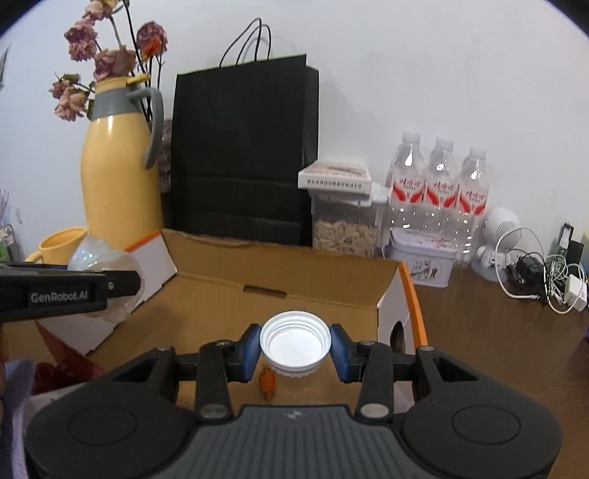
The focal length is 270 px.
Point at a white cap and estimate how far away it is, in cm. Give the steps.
Location: (295, 341)
Endpoints: (295, 310), (295, 377)
Span in pixels = 377 - 310 = 67 px
True span ~ 3.4 cm
Distance from the camera = focal length * true span / span in pixels = 270 * 3.4 / 67 = 13.7 cm
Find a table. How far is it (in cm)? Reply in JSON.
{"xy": [497, 350], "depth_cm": 25.4}
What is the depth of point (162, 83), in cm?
47.4
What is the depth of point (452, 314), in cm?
32.5
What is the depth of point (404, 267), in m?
0.278
